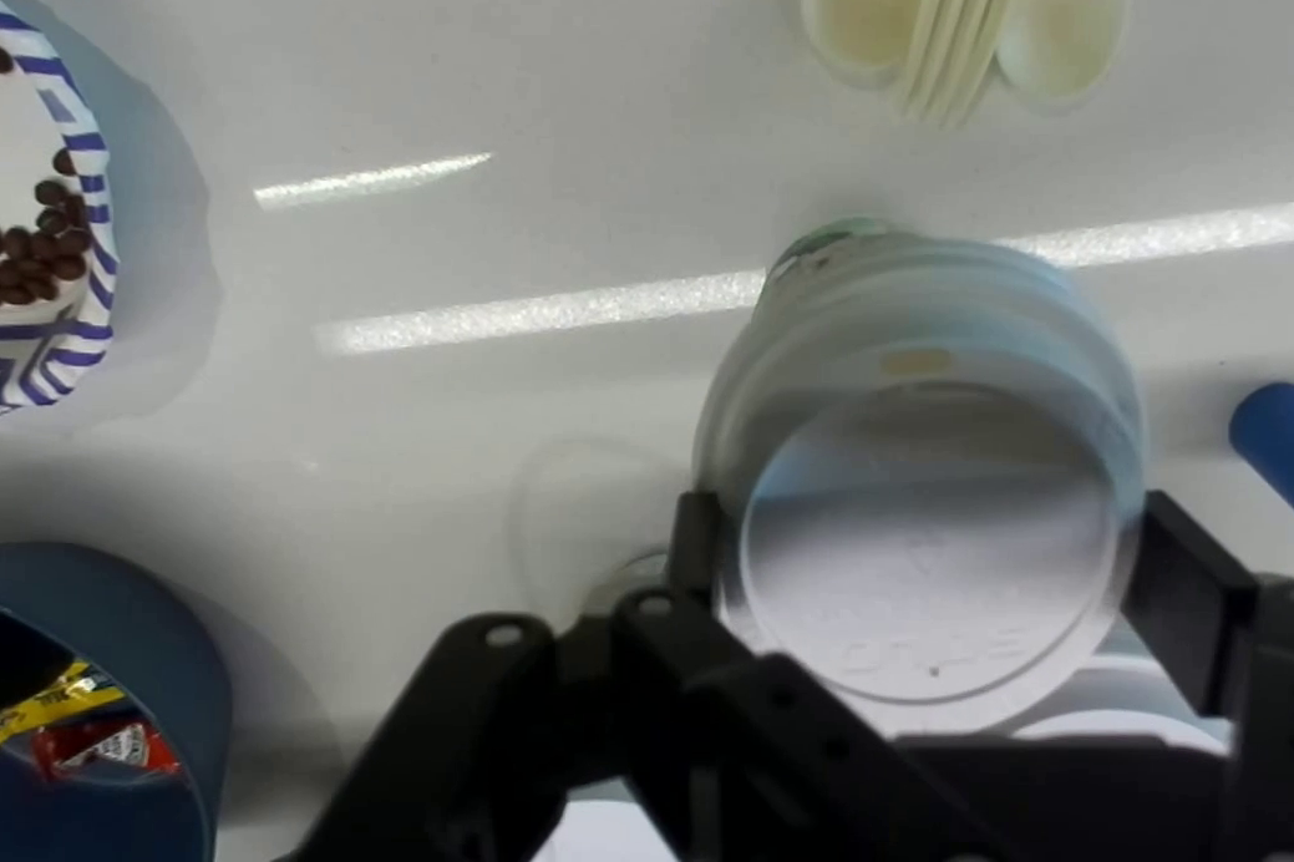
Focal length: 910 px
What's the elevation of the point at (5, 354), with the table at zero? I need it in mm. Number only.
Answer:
19
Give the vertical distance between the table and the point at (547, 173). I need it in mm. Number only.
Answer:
0
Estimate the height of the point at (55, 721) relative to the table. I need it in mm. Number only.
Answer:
16
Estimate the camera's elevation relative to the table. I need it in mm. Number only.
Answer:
287
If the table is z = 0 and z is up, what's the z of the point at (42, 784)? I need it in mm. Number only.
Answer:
18
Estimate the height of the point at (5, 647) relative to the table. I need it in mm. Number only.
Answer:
23
